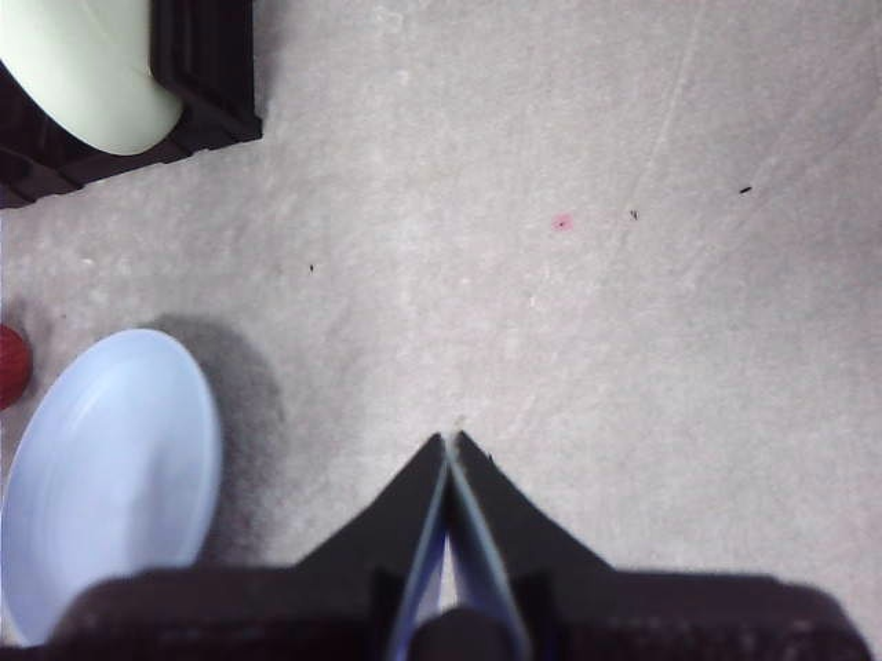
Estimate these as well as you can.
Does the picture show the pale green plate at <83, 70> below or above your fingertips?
Above
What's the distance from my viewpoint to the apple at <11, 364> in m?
About 0.445 m
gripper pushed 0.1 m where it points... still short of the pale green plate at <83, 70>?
Yes
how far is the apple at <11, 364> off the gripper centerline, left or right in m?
Left by 0.314 m
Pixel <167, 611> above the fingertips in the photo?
No
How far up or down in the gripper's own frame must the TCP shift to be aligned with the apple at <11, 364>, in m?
Down by 0.112 m
